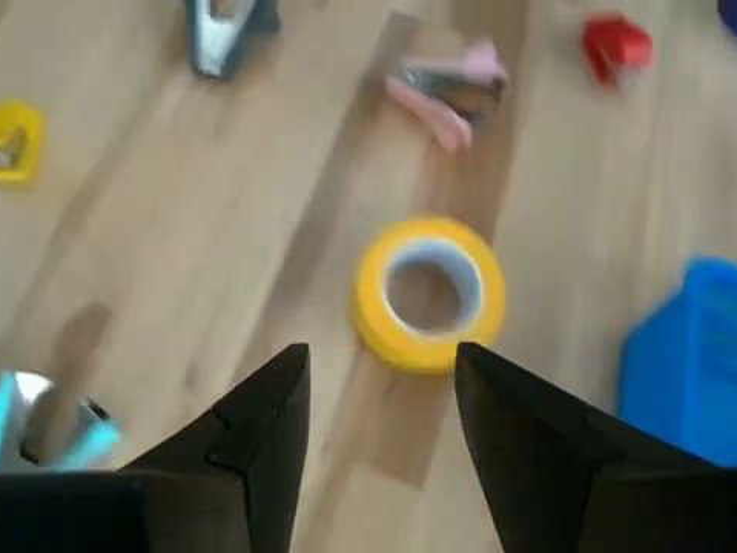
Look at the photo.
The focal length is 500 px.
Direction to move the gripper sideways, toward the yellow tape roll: right.
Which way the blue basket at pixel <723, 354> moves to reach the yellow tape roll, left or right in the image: left.
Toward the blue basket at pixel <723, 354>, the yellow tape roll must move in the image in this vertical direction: down.
